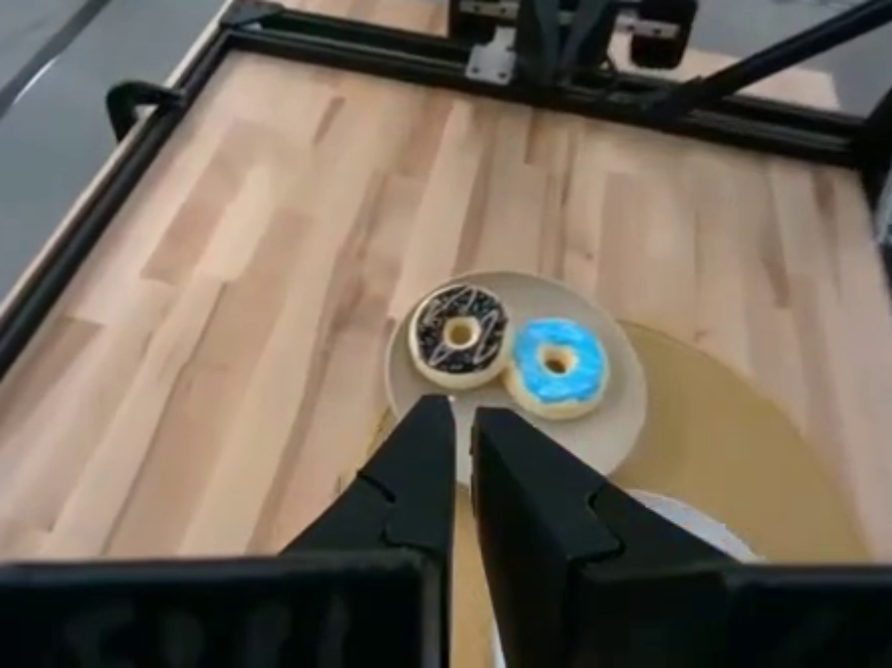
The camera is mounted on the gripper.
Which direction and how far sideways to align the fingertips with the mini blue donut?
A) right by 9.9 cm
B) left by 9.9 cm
A
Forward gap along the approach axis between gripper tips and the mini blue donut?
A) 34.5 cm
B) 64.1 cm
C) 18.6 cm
A
